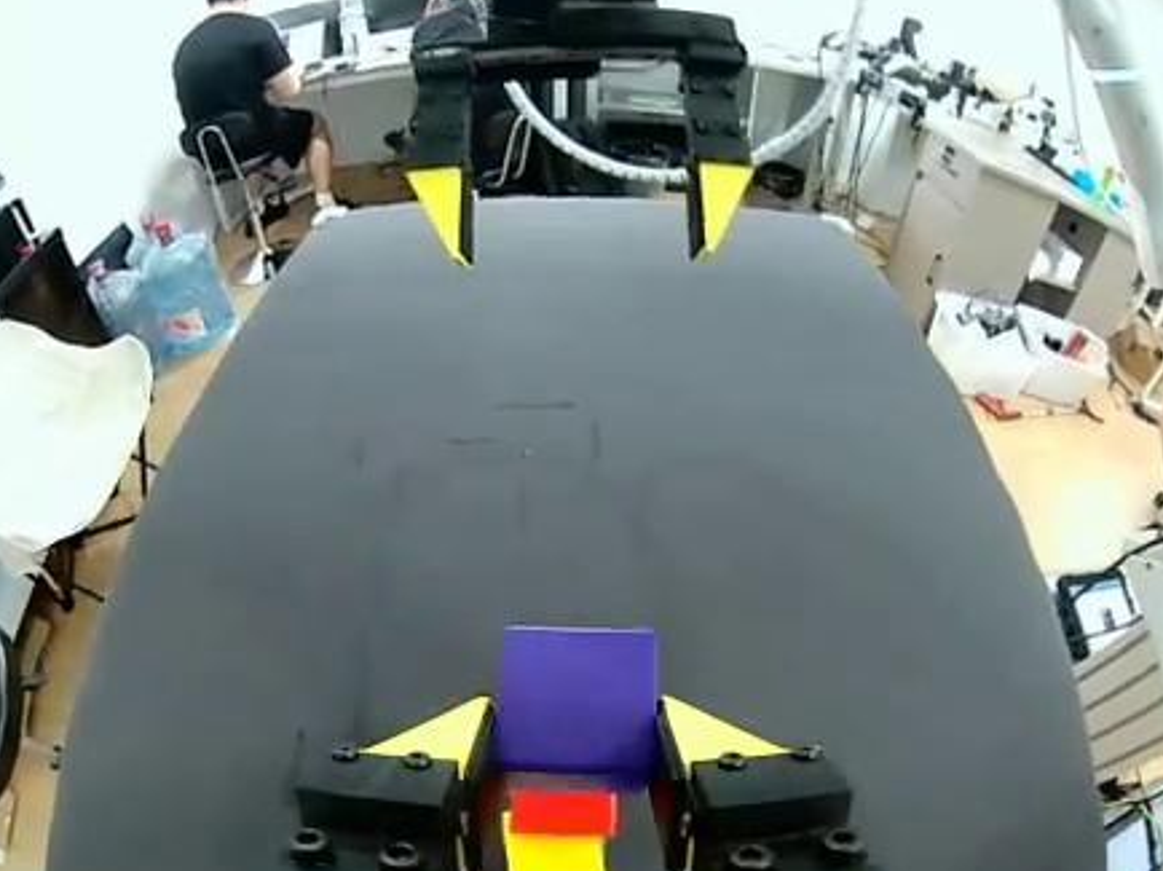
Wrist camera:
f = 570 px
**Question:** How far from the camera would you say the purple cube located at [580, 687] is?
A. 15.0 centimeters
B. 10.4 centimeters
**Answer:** B.

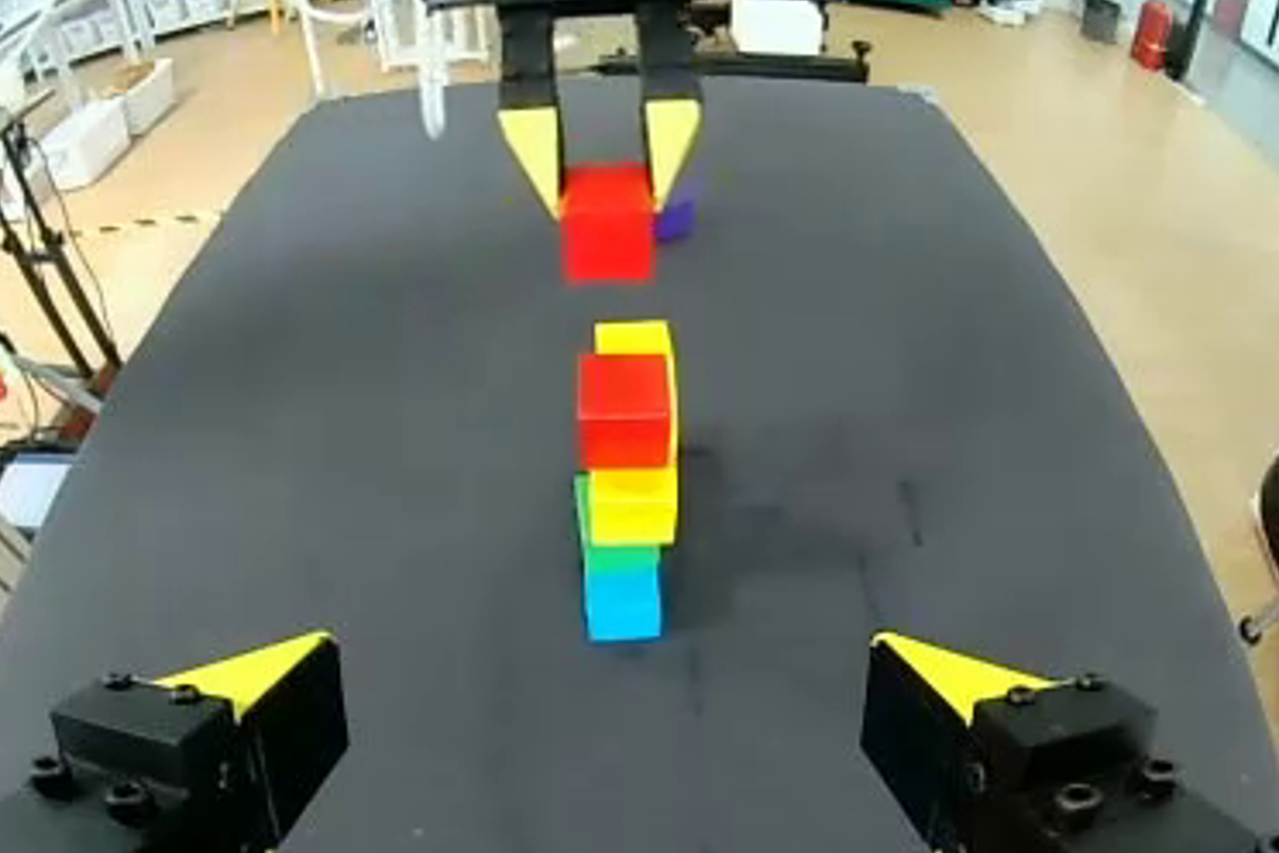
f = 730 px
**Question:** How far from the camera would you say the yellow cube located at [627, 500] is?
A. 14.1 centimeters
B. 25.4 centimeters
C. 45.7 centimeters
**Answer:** B.

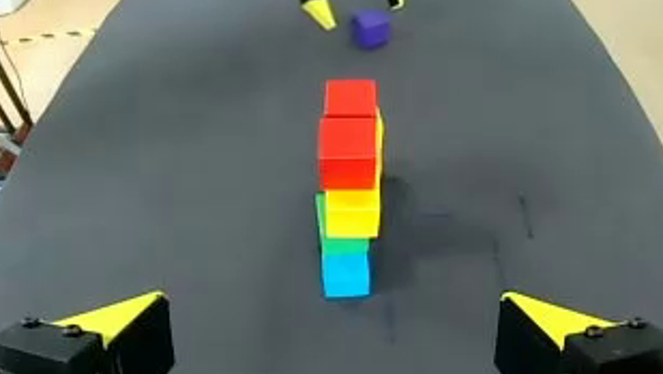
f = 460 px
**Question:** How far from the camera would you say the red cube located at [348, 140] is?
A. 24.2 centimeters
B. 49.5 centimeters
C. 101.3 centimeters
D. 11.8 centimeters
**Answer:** A.

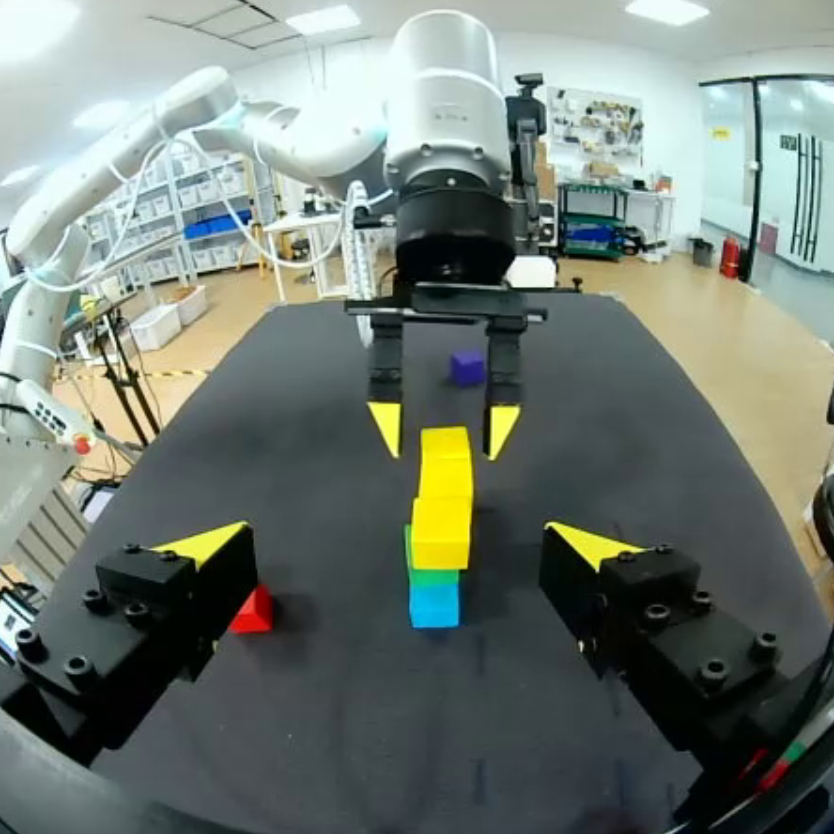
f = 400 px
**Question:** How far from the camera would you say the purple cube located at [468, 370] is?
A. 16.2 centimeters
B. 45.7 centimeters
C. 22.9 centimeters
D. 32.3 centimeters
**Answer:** B.

